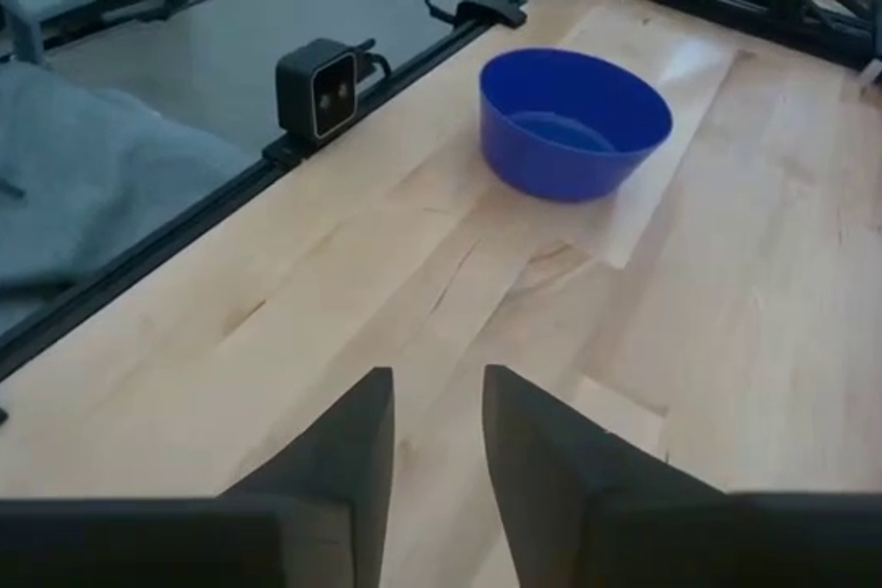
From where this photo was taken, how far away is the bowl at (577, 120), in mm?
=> 375 mm
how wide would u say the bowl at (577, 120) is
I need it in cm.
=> 11.5 cm
